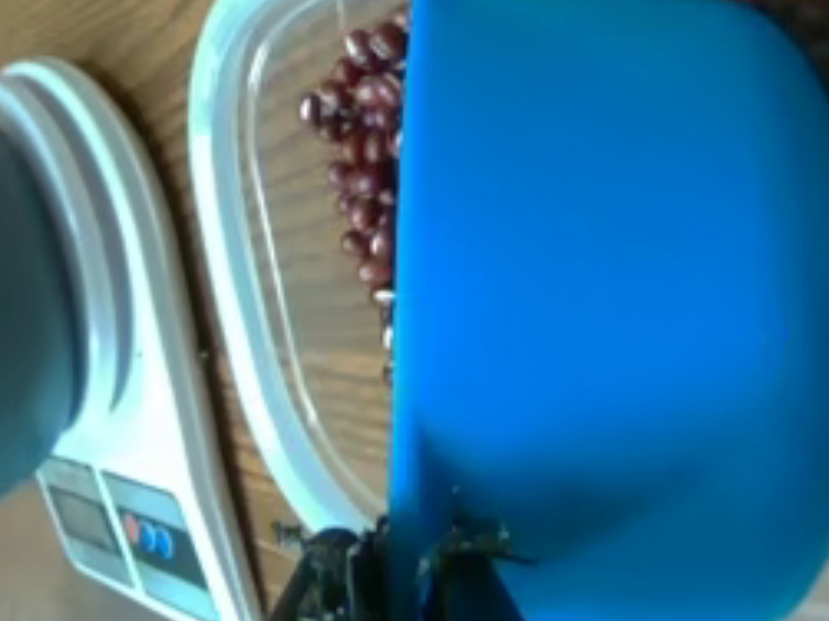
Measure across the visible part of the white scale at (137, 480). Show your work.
True span ≈ 21.8 cm
Edge pixels: (41, 60), (164, 615)
Apparent span = √((164 − 41)² + (615 − 60)²) = 568 px
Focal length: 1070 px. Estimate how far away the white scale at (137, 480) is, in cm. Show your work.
Depth = focal length × true span ÷ apparent span = 1070 × 21.8 ÷ 568 = 41.1 cm
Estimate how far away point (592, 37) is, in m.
0.123
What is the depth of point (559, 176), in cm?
11.2
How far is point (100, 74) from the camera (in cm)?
40.7
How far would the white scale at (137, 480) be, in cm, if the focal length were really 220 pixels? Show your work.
Depth = focal length × true span ÷ apparent span = 220 × 21.8 ÷ 568 = 8.4 cm
